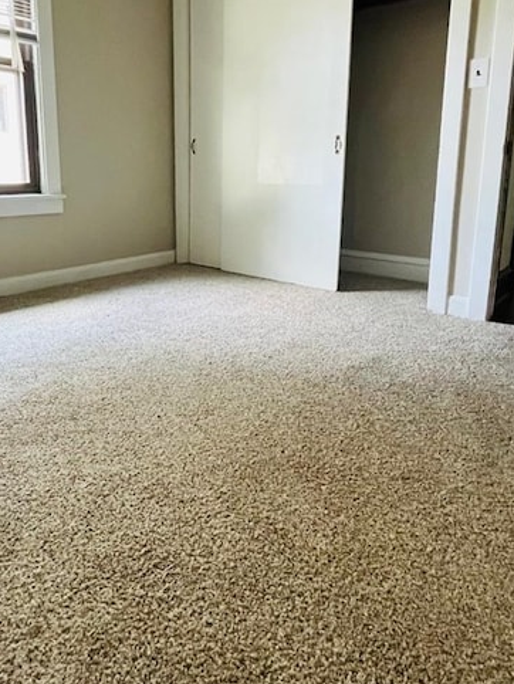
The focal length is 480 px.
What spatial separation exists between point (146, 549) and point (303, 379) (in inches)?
35.0

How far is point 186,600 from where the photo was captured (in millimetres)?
922

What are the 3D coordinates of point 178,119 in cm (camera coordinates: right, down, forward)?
(-59, -168, 333)

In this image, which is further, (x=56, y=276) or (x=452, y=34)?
(x=56, y=276)

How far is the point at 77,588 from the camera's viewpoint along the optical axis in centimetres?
94

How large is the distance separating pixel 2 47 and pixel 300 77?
5.65ft

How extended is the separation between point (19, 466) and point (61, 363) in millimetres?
653

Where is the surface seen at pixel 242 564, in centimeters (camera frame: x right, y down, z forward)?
(-3, 41, 100)

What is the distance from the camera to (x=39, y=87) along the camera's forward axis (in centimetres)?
254

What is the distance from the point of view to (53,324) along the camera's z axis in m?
2.29

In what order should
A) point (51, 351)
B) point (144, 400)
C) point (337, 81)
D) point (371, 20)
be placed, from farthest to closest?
point (371, 20) → point (337, 81) → point (51, 351) → point (144, 400)

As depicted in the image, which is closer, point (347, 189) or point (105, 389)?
point (105, 389)

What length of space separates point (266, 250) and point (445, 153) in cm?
132

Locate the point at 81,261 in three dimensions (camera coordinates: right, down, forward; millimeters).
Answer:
(-1167, -559, 3106)

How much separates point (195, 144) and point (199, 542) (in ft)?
9.79

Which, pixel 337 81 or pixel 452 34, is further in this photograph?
pixel 337 81

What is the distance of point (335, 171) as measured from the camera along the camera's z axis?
9.18 feet

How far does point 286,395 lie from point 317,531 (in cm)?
62

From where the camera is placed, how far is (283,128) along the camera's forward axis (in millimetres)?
2917

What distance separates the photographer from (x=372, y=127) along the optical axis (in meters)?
3.48

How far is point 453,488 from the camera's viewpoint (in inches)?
48.3

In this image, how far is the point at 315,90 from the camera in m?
2.72

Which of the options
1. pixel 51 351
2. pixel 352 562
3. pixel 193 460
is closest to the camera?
pixel 352 562
